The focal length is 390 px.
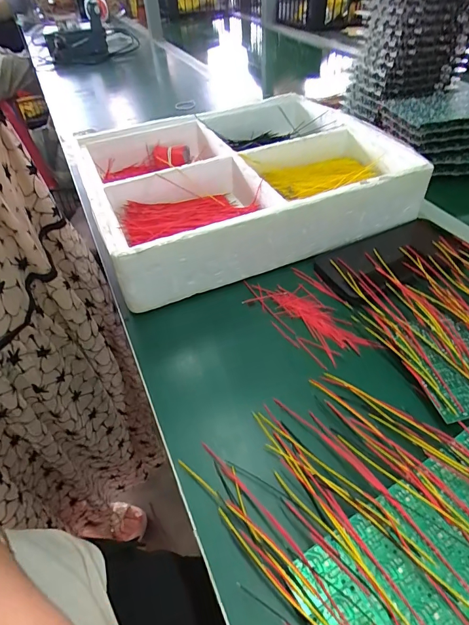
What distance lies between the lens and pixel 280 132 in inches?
24.93

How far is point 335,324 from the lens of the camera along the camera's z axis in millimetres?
387

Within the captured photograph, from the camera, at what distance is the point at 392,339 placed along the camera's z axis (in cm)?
35.4

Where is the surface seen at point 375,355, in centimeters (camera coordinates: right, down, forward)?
(13.0, 4.0, 36.3)

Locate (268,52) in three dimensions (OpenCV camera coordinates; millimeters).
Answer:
(120, -924, 1395)

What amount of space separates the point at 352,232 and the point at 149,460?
0.560 meters

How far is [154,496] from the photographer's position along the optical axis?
100.4cm

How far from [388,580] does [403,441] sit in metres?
0.093

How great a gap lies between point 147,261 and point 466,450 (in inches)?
11.95

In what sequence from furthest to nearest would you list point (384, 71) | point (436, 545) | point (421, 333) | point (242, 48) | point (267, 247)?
point (242, 48)
point (384, 71)
point (267, 247)
point (421, 333)
point (436, 545)

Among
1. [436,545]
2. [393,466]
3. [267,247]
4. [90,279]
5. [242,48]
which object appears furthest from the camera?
[242,48]

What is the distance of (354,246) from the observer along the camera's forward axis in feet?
1.520

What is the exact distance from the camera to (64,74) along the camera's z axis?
4.336ft

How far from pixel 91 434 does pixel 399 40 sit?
2.489ft

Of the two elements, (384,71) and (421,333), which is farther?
(384,71)

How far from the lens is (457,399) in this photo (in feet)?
1.021

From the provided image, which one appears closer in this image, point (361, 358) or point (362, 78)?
point (361, 358)

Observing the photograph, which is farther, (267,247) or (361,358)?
(267,247)

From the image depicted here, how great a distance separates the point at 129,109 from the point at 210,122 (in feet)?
2.301

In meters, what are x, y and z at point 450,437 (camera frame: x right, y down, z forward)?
(0.159, 0.092, 0.289)

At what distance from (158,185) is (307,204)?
0.670 ft

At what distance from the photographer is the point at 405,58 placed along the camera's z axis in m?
0.629

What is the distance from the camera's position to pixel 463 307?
0.374 meters
